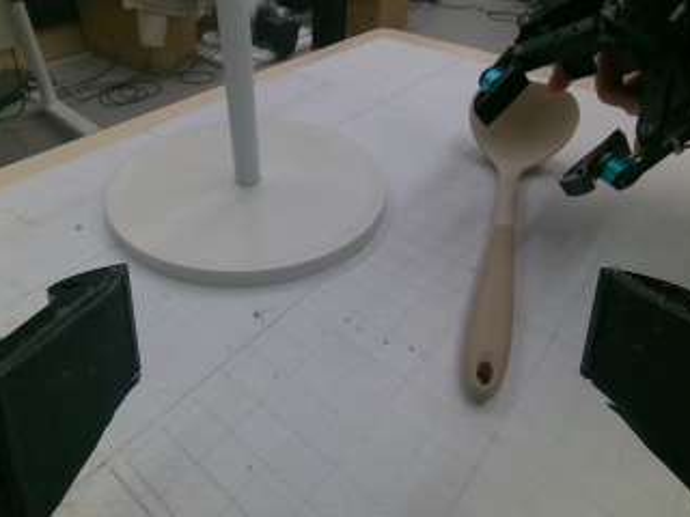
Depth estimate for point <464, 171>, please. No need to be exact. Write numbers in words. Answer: Forty centimetres.
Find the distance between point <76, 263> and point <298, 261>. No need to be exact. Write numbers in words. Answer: Fifteen centimetres.
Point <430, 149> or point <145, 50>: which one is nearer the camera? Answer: Point <430, 149>.
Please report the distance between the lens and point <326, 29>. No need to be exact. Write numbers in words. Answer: One hundred forty-three centimetres.
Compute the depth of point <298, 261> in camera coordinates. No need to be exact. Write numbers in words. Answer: Twenty-nine centimetres.
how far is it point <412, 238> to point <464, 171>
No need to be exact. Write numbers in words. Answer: Eleven centimetres.
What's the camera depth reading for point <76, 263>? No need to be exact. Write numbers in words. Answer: Twenty-nine centimetres.
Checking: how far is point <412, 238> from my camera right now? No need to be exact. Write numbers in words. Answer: Thirty-three centimetres.
